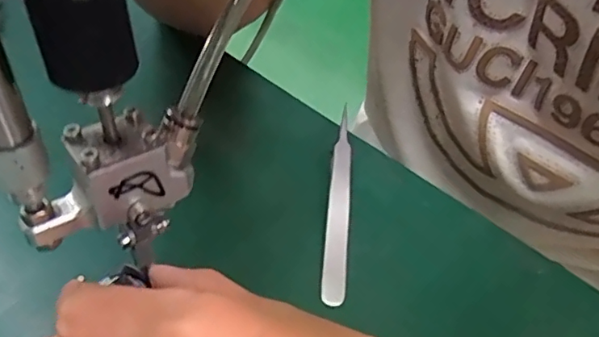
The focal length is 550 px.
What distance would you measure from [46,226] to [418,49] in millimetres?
227

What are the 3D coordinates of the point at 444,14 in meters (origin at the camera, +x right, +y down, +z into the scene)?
(0.073, -0.078, 0.278)

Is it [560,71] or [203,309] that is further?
[560,71]

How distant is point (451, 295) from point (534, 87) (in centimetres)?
11.3

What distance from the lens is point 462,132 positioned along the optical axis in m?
0.303

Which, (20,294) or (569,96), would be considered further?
(569,96)

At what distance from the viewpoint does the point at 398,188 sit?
0.261 m

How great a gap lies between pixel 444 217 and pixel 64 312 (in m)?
0.167

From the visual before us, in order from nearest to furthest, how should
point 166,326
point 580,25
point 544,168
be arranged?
point 166,326 → point 580,25 → point 544,168

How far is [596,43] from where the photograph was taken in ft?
0.732

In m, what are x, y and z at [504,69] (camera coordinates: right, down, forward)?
(0.103, -0.050, 0.275)

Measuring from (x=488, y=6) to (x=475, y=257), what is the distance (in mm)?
119

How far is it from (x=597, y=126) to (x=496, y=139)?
0.052 metres

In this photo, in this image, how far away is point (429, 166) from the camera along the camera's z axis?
13.70 inches

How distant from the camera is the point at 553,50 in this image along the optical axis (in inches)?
9.66

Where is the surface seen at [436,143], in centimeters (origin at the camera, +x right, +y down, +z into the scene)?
(8.4, -1.5, 33.6)

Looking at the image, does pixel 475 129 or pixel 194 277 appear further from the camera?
pixel 475 129

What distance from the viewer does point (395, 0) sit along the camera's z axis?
31.0cm

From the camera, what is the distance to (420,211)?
255 millimetres

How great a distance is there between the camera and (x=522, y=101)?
278mm

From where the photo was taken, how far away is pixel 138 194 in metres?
0.161

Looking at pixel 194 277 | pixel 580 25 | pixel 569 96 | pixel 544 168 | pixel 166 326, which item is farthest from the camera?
pixel 544 168
